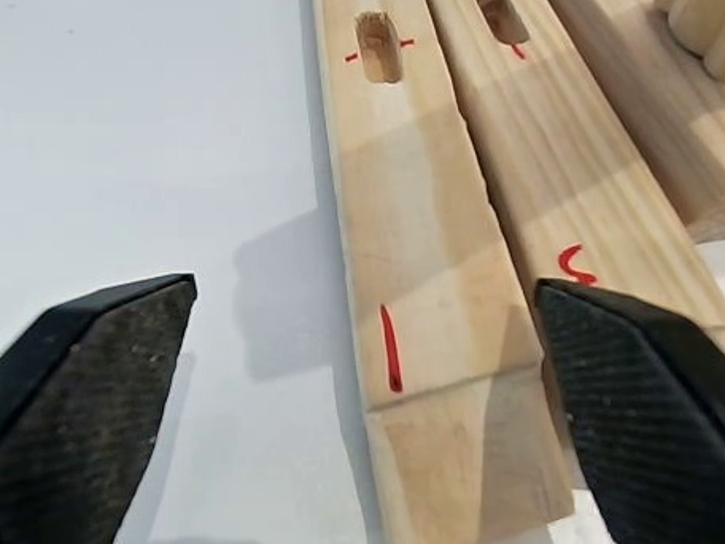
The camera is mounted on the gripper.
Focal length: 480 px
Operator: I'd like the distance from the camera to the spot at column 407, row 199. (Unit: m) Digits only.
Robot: 0.110
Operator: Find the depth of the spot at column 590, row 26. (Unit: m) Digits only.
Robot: 0.149
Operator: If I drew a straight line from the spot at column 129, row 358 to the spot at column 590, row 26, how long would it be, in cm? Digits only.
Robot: 15.8
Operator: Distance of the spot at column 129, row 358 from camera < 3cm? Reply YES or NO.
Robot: NO
